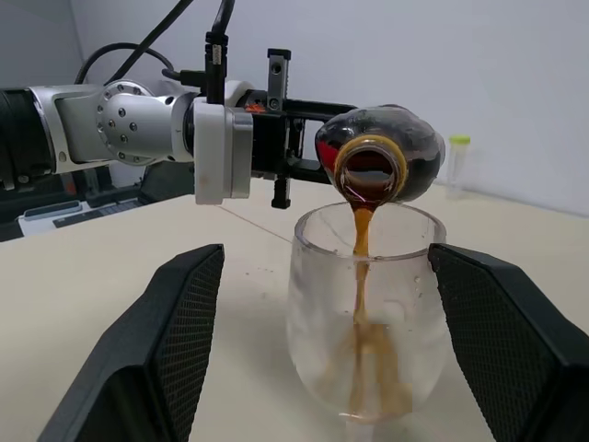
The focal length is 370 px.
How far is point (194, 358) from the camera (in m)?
0.075
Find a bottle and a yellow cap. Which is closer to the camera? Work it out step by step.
Bottle: pixel (381, 156), depth ≈ 13.3 cm
Yellow cap: pixel (463, 140), depth ≈ 63.6 cm
Comparison: 13.3 < 63.6
Answer: bottle
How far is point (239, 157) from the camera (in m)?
0.188
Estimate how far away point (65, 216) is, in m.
0.902
